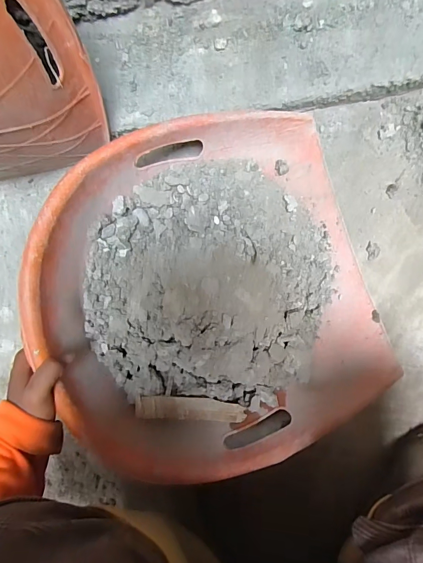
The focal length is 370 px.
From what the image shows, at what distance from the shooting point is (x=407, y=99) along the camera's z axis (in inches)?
20.29

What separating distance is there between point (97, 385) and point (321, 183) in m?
0.401

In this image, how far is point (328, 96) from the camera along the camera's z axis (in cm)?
48.6

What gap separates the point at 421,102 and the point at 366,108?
7.0 centimetres

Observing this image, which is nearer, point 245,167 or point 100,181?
point 100,181

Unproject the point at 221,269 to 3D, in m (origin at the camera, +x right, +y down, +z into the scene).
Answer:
(0.013, -0.015, 0.487)

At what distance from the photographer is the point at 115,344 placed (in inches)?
19.00

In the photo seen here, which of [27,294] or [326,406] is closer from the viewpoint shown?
[27,294]

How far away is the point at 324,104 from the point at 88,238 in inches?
14.56

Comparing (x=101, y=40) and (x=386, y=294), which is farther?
(x=386, y=294)

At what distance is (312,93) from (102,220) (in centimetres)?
31.9

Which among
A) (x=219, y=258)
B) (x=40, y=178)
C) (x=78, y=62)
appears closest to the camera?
(x=78, y=62)

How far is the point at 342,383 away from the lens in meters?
0.477

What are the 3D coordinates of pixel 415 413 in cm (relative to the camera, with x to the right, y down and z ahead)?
(29.7, 19.3, 54.1)

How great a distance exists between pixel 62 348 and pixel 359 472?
45.6 centimetres

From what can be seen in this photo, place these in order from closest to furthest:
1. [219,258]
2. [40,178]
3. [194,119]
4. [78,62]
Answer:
[78,62], [194,119], [219,258], [40,178]

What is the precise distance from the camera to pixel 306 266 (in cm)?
51.2

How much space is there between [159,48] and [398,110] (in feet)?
1.111

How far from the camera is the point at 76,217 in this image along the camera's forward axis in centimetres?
45.0

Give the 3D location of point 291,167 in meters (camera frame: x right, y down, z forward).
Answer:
(0.109, -0.156, 0.506)

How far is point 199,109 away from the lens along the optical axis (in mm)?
491

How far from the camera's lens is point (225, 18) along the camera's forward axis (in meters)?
0.472

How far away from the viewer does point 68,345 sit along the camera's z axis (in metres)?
0.451
